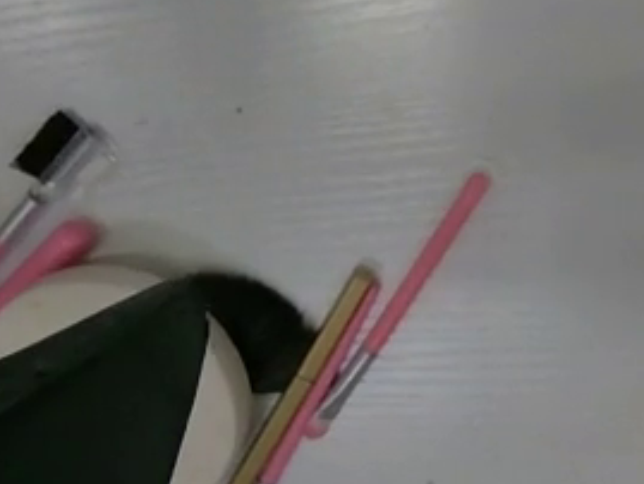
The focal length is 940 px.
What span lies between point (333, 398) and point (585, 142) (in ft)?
0.38

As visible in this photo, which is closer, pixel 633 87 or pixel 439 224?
pixel 633 87

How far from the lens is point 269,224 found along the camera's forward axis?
0.973 ft

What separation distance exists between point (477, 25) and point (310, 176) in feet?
0.22

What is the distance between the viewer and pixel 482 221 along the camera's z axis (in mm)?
278

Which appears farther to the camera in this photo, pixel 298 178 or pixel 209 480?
pixel 209 480

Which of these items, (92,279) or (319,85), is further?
(92,279)

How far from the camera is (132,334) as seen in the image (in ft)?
0.43

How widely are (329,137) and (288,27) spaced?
34 millimetres

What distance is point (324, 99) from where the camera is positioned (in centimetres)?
27.9

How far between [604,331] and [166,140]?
0.14m

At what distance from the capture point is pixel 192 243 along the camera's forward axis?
306 millimetres

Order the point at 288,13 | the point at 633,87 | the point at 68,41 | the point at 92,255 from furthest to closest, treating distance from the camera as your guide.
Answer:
the point at 92,255 > the point at 68,41 > the point at 288,13 > the point at 633,87

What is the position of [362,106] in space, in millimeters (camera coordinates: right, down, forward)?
(12, -40, 276)

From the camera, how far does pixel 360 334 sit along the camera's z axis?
0.30 meters

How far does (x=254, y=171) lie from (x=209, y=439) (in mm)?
84

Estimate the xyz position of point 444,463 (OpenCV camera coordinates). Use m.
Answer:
(0.040, 0.072, 0.309)

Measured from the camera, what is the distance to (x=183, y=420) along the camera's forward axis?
0.502 ft

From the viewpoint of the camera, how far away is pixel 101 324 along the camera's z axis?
129 millimetres

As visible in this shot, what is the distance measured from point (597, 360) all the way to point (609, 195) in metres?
0.05

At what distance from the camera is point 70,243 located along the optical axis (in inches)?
12.18

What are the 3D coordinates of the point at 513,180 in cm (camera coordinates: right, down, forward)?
(5.6, -1.8, 27.1)

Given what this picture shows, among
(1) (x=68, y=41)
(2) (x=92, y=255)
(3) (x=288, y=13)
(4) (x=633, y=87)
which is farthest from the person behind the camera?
(2) (x=92, y=255)
